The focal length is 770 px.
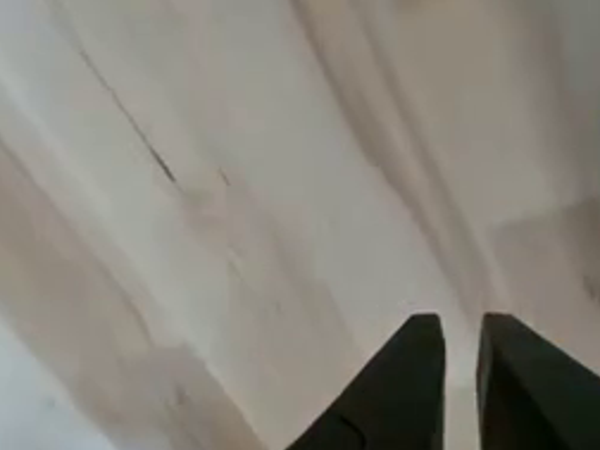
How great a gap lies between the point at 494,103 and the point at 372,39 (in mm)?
32

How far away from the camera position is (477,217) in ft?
0.635

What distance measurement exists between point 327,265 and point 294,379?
0.148 ft

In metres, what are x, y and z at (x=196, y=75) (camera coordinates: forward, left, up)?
(0.177, 0.023, 0.034)

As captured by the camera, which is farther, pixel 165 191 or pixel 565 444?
pixel 165 191

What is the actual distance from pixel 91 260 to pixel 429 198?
0.091 m

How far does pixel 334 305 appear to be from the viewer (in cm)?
21.4

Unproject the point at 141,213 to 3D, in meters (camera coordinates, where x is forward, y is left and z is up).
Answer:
(0.201, 0.039, 0.003)

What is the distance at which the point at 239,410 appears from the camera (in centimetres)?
24.2

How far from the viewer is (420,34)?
16.7 cm

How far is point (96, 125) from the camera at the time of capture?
0.187 m

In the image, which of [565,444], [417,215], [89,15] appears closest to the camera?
[565,444]

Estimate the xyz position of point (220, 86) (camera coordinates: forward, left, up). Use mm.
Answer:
(179, 18, 31)

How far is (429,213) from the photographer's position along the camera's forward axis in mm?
194

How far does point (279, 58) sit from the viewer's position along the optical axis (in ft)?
0.568

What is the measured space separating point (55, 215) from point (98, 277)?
0.021 metres

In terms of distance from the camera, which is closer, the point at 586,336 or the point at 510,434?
the point at 510,434

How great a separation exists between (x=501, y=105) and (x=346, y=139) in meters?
0.037

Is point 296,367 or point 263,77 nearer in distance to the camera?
point 263,77

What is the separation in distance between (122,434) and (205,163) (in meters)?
0.107

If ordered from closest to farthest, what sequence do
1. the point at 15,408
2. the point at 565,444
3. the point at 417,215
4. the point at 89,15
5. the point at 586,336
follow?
the point at 565,444 < the point at 89,15 < the point at 417,215 < the point at 586,336 < the point at 15,408

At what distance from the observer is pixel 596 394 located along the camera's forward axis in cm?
7.6

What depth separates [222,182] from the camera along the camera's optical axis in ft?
0.634
